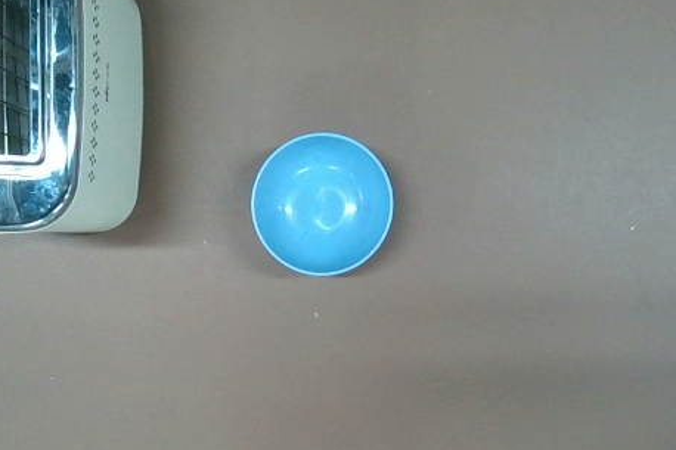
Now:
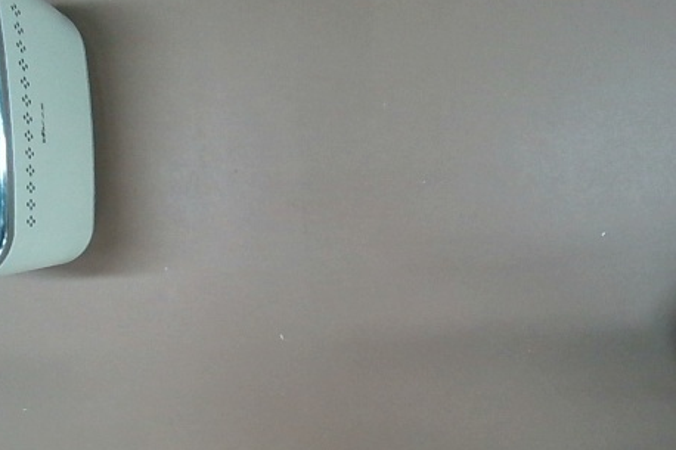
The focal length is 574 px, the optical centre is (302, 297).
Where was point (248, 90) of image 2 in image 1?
[298, 71]
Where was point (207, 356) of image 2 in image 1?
[241, 331]
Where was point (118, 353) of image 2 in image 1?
[152, 324]
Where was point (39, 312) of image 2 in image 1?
[74, 279]
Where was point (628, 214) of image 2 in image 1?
[656, 210]
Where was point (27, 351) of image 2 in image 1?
[58, 319]
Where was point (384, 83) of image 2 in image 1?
[430, 72]
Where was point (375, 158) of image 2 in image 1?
[417, 144]
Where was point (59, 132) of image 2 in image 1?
[119, 94]
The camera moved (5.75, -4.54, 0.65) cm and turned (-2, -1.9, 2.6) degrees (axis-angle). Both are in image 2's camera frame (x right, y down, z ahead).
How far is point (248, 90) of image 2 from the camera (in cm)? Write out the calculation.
Same point in image 1: (298, 71)
Lens distortion: small
Corrected for the turn = (298, 71) rotated by (2, 1.9, -2.6) degrees = (306, 48)
Disparity in x = 306 - 248 = 58 px
Pixels from centre = 306 - 302 = 4 px
Depth = (focal length * move right - pixels from centre * move ahead) / disparity = (574 * 5.75 - 4 * 0.65) / 58 = (3300.5 - 2.6) / 58 = 3297.9 / 58 = 56.9 cm
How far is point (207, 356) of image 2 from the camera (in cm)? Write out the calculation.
Same point in image 1: (241, 331)
Lens distortion: small
Corrected for the turn = (241, 331) rotated by (2, 1.9, -2.6) degrees = (261, 313)
Disparity in x = 261 - 207 = 54 px
Pixels from centre = 261 - 302 = -41 px
Depth = (focal length * move right - pixels from centre * move ahead) / disparity = (574 * 5.75 - (-41) * 0.65) / 54 = (3300.5 - (-26.65)) / 54 = 3327.15 / 54 = 61.6 cm
